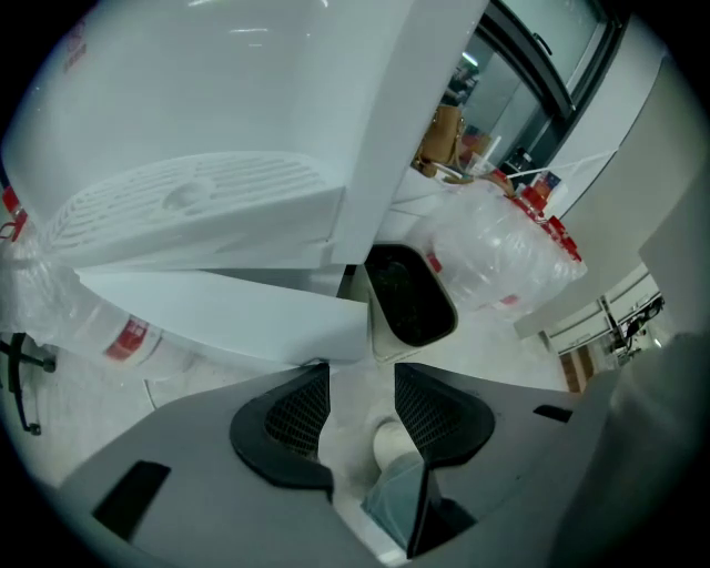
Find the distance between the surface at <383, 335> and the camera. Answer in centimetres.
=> Somewhere near 30.8 cm.
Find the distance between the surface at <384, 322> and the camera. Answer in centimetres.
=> 29.6 cm or so.
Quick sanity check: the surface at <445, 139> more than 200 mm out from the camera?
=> yes
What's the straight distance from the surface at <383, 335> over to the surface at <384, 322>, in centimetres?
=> About 3.2 cm apart.
